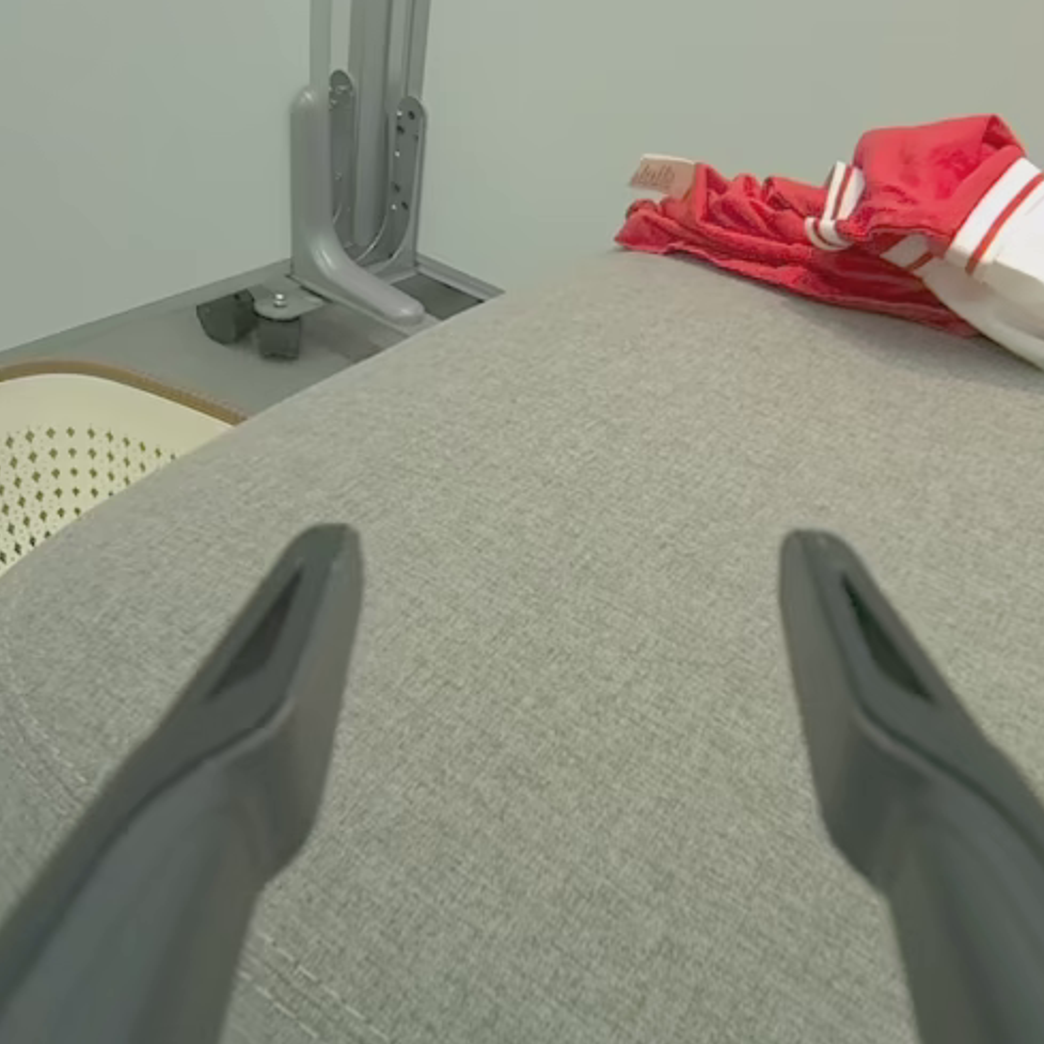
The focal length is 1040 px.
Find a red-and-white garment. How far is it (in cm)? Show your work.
Pixel: (940, 238)
Edges: (912, 318), (972, 117)
Apparent span = sqrt((972 - 912)^2 + (318 - 117)^2) = 210 px
Real span ≈ 8.1 cm
Distance = focal length * real span / apparent span = 1040 * 8.1 / 210 = 40.1 cm
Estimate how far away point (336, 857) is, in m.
0.224
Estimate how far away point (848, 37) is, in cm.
80.4
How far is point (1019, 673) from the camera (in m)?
0.268
